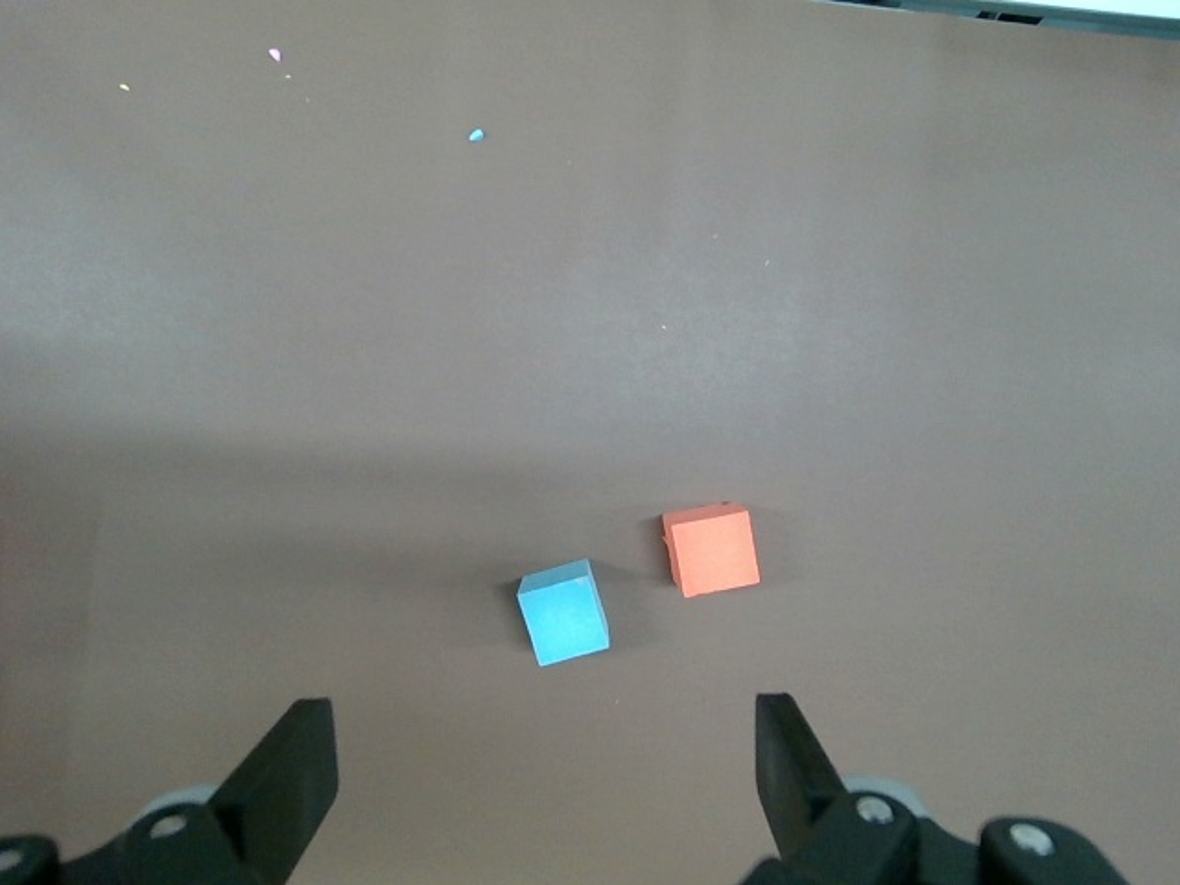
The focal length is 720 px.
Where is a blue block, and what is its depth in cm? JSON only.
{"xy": [559, 600], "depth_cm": 56.1}
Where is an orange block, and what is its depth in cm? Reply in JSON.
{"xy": [710, 539], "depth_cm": 55.7}
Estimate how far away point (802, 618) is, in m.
0.623
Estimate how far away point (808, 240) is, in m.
0.599
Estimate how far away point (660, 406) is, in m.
0.607
